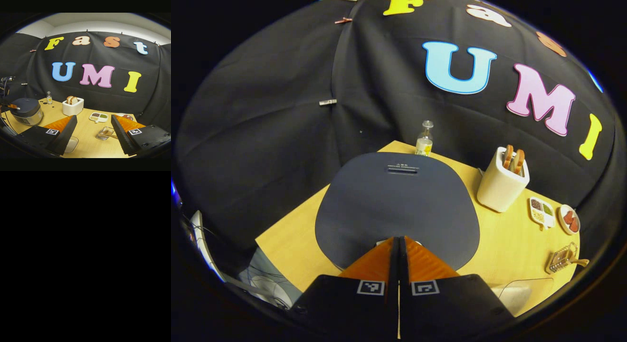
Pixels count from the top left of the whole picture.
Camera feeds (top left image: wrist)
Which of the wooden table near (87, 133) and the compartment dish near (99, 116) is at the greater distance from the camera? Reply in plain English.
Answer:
Measured from the camera, the farther of the wooden table near (87, 133) and the compartment dish near (99, 116) is the compartment dish.
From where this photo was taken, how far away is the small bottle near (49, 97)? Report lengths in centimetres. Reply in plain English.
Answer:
The small bottle near (49, 97) sits 74.1 cm from the camera.
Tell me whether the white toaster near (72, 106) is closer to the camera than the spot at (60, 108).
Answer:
Yep
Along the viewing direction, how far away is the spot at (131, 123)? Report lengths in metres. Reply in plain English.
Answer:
The distance from the camera to the spot at (131, 123) is 0.083 m.
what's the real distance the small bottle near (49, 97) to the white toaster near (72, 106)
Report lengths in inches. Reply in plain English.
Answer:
As the crow flies, the small bottle near (49, 97) to the white toaster near (72, 106) is 14.8 in.
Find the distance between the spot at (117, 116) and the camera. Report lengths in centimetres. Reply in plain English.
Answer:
The spot at (117, 116) appears at a camera distance of 11.9 cm.
